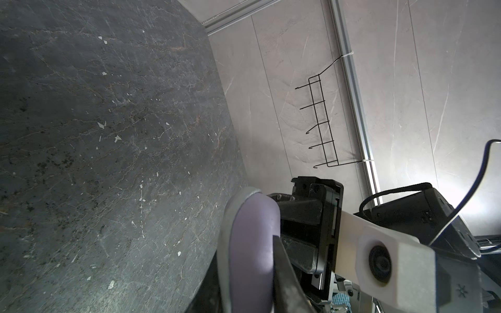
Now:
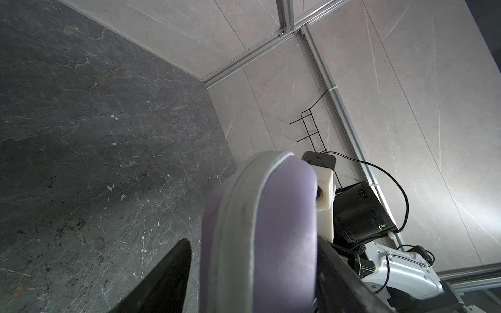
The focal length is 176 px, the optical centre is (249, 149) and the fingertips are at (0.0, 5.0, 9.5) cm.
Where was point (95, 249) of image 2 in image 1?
[88, 192]
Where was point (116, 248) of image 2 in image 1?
[111, 194]
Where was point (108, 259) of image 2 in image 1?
[104, 205]
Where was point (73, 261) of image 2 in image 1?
[61, 203]
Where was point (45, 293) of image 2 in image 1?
[29, 234]
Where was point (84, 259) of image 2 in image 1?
[75, 202]
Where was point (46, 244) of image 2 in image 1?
[25, 179]
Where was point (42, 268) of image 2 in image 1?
[22, 206]
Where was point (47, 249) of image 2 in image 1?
[27, 185]
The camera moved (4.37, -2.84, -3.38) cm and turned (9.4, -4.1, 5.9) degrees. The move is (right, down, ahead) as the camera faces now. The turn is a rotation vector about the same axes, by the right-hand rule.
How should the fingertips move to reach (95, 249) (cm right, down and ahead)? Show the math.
Same point in image 1: (88, 192)
Lens distortion: small
Corrected for the turn = (88, 192) rotated by (-9.4, 4.1, -5.9) degrees = (107, 237)
Disparity in x = 107 - 95 = 12 px
Pixels from centre = 107 - 249 = -142 px
Depth = (focal length * move right - pixels from centre * move ahead) / disparity = (176 * 4.37 - (-142) * (-3.38)) / 12 = (769.12 - 479.96) / 12 = 289.16 / 12 = 24.1 cm
Right of the camera ~ -21.2 cm
Down from the camera ~ 12.8 cm
Offset = (right, down, depth) - fingertips = (-21.2, 12.8, 24.1) - (0.0, 5.0, 9.5) = (-21.2, 7.8, 14.6) cm
Between the fingers? no
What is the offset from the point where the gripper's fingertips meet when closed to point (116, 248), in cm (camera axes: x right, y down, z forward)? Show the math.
Same point in image 1: (111, 194)
Lens distortion: small, but non-square pixels can throw off triangulation
Depth by eye ~ 25.7 cm
Right of the camera ~ -19.6 cm
Down from the camera ~ 13.6 cm
Offset = (right, down, depth) - fingertips = (-19.6, 13.6, 25.7) - (0.0, 5.0, 9.5) = (-19.6, 8.6, 16.2) cm
Between the fingers? no
